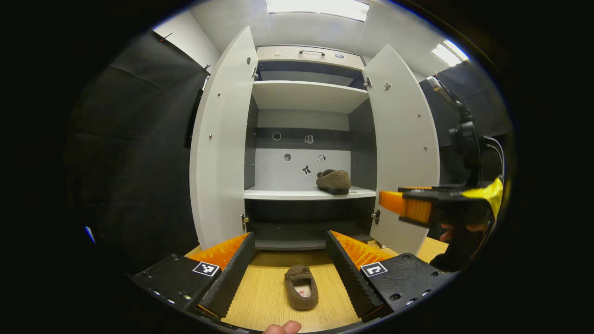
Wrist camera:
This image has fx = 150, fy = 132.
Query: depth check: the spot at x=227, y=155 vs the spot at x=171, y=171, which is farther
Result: The spot at x=171, y=171
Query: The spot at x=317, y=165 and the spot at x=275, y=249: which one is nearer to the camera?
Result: The spot at x=275, y=249
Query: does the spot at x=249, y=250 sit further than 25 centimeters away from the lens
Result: Nope
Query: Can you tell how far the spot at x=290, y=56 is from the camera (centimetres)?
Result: 46.5 centimeters
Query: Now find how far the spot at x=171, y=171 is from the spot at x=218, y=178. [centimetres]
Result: 64.8 centimeters
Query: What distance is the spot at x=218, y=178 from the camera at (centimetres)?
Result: 24.4 centimeters
